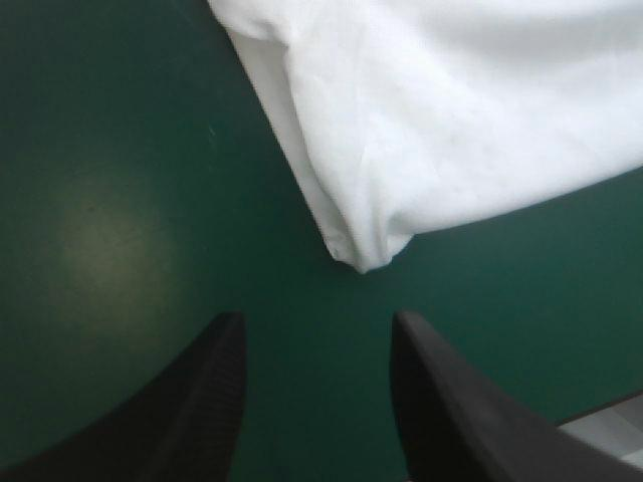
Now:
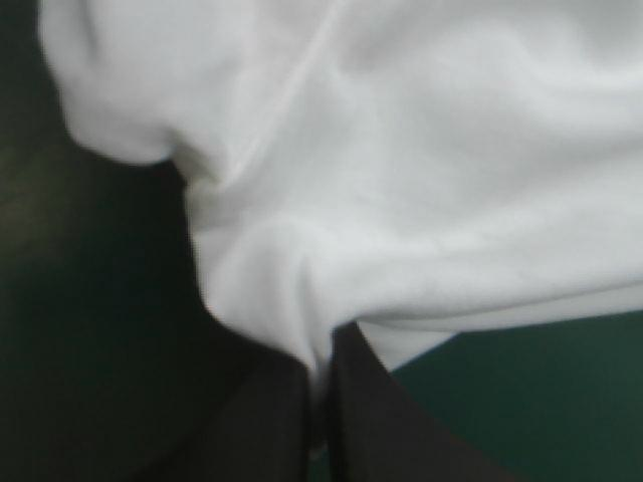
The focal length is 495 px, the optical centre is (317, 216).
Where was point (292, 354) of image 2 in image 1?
on the gripper
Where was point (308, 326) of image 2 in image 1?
moved
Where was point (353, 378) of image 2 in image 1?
on the gripper
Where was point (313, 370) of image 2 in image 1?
on the gripper
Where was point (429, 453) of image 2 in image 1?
on the gripper
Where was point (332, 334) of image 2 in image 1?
on the gripper
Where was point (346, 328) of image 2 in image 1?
on the gripper
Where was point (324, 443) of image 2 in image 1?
on the gripper
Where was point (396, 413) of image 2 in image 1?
on the gripper
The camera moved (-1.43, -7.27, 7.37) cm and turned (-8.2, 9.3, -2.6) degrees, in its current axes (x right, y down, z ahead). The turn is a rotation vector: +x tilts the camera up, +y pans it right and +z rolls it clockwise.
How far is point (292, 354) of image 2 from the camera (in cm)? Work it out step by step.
Same point in image 1: it moves with the camera, so can't triangulate
Estimated depth ≈ 9.4 cm
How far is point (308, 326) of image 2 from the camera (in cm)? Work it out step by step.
Same point in image 1: it moved, so can't triangulate
Estimated depth ≈ 10.5 cm
